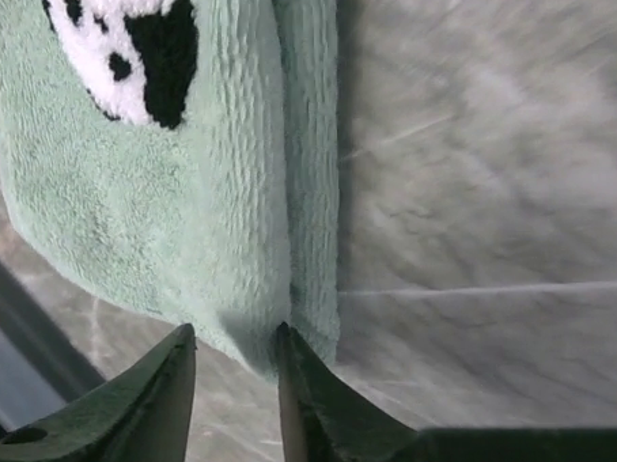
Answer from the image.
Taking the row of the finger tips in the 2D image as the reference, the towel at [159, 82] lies above it.
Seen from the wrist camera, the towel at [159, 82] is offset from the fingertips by 0.017 m to the left.
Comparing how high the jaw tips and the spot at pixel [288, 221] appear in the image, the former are lower.
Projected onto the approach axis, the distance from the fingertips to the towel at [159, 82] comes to 0.033 m.
